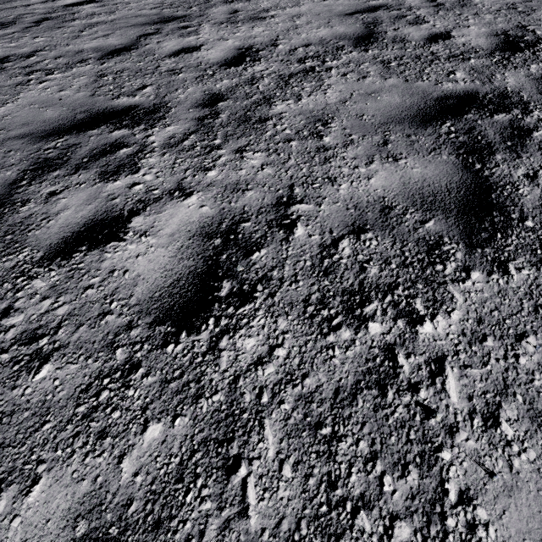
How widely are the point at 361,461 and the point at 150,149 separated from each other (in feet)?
10.0

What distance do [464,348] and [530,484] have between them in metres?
0.59

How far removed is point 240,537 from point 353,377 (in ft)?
2.70

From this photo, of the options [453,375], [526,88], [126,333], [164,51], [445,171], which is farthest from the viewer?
[164,51]

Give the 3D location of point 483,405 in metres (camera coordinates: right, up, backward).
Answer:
(1.04, -0.66, -1.33)

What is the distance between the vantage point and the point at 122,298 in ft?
5.69

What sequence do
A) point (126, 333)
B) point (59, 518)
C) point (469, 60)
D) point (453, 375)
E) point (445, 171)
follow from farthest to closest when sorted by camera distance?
point (469, 60) > point (445, 171) > point (126, 333) > point (453, 375) > point (59, 518)

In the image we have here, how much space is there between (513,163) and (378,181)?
1.24 m

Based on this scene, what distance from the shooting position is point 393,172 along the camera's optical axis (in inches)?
95.2

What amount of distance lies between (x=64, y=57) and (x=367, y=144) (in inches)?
207

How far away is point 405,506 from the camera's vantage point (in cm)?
112

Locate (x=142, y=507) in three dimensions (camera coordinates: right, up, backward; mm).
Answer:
(-540, -995, -1140)

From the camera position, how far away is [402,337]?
1539 millimetres

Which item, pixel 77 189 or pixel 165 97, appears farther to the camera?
pixel 165 97

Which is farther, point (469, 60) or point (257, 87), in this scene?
point (469, 60)

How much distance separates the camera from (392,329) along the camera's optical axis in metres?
1.57

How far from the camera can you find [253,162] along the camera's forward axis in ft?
8.43

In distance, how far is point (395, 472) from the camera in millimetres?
1186

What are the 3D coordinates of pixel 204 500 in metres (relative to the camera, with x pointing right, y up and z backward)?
(-0.28, -0.97, -1.15)

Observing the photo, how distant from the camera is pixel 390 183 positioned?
7.65 feet

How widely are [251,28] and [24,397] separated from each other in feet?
20.9

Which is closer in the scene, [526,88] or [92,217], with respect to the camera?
[92,217]

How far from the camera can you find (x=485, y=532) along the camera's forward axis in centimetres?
107
